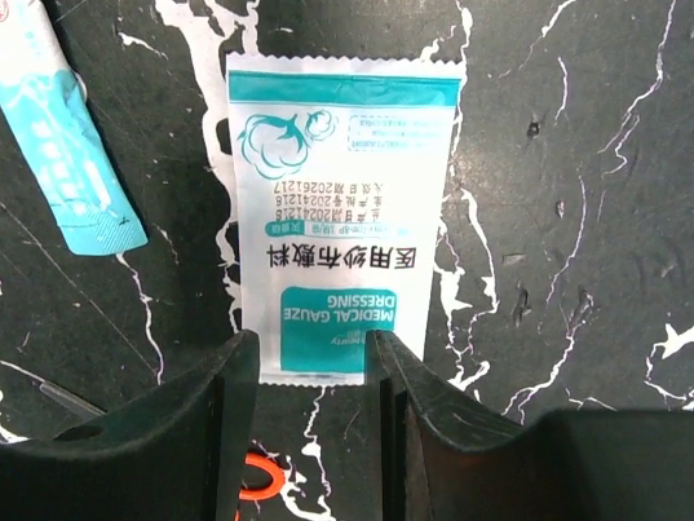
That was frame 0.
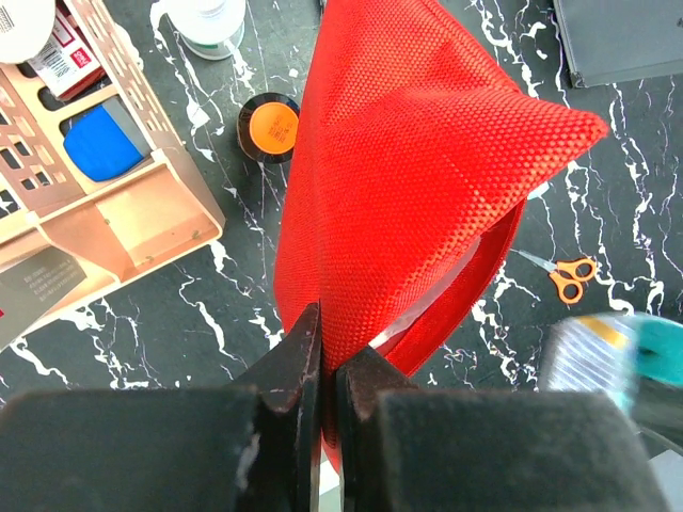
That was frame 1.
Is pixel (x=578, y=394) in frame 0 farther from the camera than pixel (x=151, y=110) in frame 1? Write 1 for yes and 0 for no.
0

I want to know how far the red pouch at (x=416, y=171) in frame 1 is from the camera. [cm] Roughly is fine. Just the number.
9

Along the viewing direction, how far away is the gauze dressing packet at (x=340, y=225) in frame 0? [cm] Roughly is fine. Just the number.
15

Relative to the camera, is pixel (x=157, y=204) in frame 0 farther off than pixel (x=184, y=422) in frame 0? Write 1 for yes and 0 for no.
1

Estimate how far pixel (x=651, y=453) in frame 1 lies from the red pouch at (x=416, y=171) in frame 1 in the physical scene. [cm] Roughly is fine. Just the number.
63

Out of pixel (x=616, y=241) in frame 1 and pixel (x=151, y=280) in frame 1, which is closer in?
pixel (x=151, y=280) in frame 1

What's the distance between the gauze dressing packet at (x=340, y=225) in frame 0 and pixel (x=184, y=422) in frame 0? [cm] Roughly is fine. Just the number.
8

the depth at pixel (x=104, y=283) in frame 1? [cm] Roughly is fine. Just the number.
31

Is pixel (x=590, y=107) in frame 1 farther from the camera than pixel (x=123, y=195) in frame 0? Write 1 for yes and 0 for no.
1

